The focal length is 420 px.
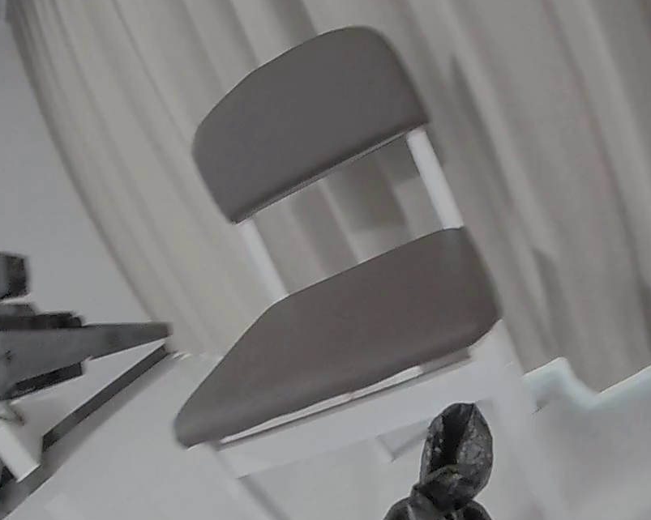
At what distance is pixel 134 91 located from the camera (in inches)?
59.24

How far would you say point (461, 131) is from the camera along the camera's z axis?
0.72 metres

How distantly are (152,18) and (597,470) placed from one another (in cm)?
153.6

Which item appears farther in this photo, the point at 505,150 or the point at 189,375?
the point at 189,375

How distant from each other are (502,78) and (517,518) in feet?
2.23

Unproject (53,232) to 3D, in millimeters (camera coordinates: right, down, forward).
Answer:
(-1657, -180, 2413)

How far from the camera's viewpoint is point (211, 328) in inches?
81.08

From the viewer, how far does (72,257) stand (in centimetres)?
248.4

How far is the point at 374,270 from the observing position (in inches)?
23.20

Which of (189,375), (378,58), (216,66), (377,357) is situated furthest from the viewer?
(189,375)

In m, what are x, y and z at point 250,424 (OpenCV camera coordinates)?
(-0.077, 0.155, 0.393)

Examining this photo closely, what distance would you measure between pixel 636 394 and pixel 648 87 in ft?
1.80

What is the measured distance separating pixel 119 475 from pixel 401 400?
1.54 meters

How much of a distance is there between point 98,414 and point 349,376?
262.9 cm

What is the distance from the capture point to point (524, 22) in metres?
0.52

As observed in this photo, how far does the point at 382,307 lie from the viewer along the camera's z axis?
42.4cm

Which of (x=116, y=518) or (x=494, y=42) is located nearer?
(x=494, y=42)

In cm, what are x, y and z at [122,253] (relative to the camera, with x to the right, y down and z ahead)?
(-119.7, -4.4, 243.0)

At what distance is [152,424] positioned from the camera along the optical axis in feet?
5.82

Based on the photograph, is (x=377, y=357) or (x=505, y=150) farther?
(x=505, y=150)

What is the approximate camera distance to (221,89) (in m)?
1.12

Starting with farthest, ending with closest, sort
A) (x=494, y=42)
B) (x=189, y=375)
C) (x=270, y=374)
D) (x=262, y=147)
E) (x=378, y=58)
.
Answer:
1. (x=189, y=375)
2. (x=262, y=147)
3. (x=378, y=58)
4. (x=494, y=42)
5. (x=270, y=374)

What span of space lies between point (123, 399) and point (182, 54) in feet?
6.70
